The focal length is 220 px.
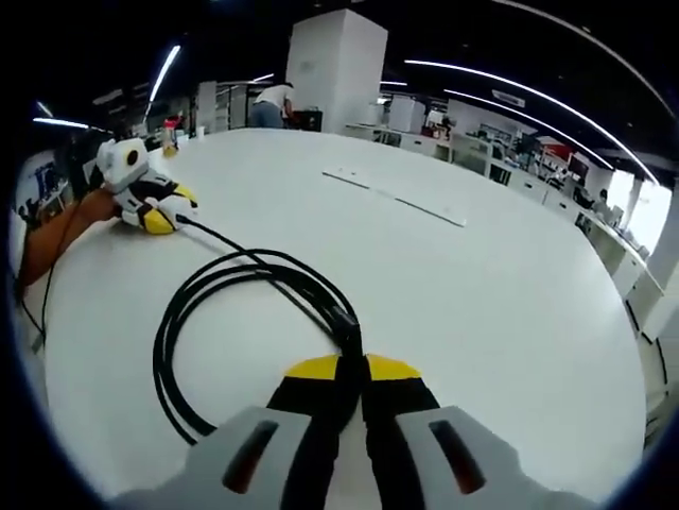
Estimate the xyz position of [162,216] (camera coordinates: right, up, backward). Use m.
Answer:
(-0.243, 0.056, -0.207)

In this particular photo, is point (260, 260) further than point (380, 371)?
Yes

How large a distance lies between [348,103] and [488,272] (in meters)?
3.38

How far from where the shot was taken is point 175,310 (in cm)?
13.9

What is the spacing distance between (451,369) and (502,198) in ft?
2.08

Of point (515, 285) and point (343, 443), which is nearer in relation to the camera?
point (343, 443)

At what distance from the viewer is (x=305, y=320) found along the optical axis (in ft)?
0.53

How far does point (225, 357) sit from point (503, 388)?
0.20 m

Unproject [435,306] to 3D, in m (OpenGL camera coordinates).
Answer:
(0.074, -0.042, -0.185)

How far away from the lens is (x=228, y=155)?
0.60 metres

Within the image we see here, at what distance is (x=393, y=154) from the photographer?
30.24 inches

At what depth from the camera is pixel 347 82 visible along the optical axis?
2463mm

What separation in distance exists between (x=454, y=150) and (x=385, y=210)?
6.404 feet

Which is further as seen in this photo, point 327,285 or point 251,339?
point 327,285

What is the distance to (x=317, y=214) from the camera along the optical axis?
0.979ft

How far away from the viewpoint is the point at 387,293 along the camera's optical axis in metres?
0.19

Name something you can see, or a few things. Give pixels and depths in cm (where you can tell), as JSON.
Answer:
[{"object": "worktop", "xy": [477, 296], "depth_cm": 19.9}, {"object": "cable", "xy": [228, 278]}]

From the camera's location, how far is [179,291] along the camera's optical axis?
15.3 centimetres
